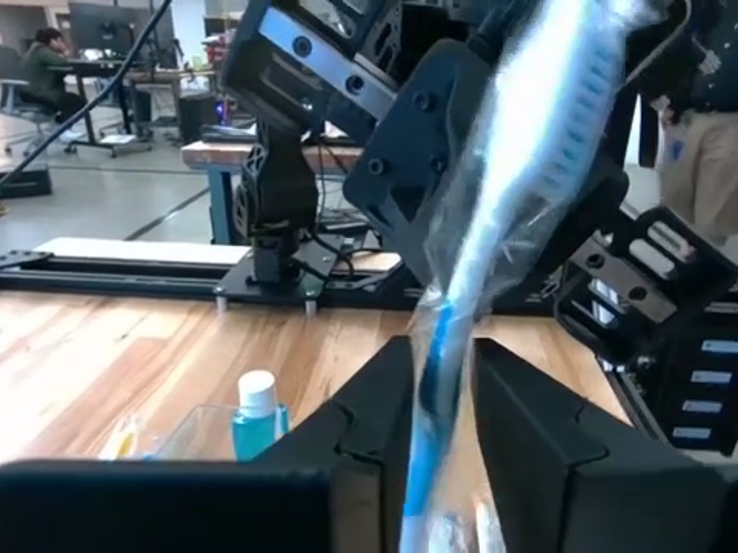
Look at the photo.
Q: Which way should you move, and how far in each direction, so you point directly at the bottle @ 260,421? Measure in inches.
A: 3.7 to the left and 5.2 down
Q: How much approach distance remains between the fingertips and the bottle @ 260,421? Measure in inches.
A: 6.5
Q: Exercise: find the lateral displacement from the fingertips to the round white cap @ 257,383. Measure in inches.
A: 3.8 to the left
Q: how far ahead along the gripper direction is the round white cap @ 257,383
Measure in inches.
A: 6.8
